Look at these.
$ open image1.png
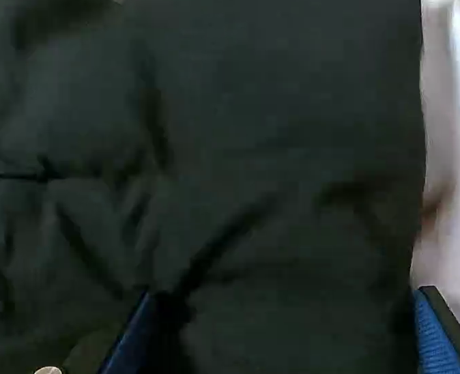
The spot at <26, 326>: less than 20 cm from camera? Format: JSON {"value": true}
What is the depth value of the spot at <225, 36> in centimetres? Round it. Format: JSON {"value_cm": 16}
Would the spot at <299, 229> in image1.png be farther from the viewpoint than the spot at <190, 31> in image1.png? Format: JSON {"value": false}
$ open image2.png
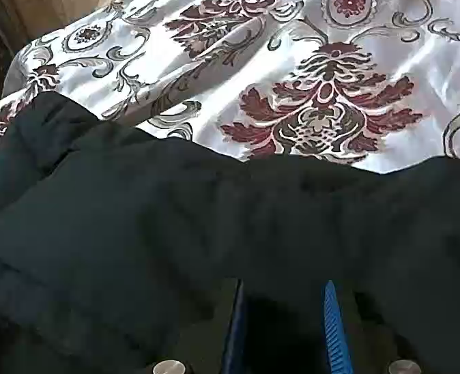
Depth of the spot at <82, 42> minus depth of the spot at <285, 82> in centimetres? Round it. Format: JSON {"value_cm": 17}
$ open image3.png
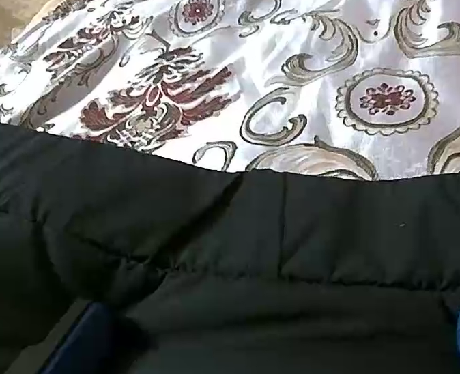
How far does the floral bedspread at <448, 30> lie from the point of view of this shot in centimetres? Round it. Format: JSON {"value_cm": 28}
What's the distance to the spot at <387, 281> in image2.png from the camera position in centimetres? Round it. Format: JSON {"value_cm": 11}
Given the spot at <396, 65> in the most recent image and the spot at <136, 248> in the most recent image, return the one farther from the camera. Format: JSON {"value": "spot at <396, 65> in the most recent image"}
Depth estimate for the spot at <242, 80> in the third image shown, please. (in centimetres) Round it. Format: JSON {"value_cm": 32}
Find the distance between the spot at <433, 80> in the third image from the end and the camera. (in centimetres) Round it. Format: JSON {"value_cm": 16}
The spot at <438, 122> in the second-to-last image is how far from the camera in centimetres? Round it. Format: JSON {"value_cm": 28}
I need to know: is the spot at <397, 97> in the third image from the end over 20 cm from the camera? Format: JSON {"value": false}
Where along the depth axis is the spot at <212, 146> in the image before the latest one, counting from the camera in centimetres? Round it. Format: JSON {"value_cm": 34}
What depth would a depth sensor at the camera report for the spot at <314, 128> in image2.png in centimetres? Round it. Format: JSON {"value_cm": 33}
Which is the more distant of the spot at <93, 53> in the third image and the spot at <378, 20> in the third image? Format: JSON {"value": "spot at <93, 53> in the third image"}
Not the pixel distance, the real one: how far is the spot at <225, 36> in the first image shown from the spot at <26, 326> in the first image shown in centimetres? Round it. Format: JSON {"value_cm": 13}
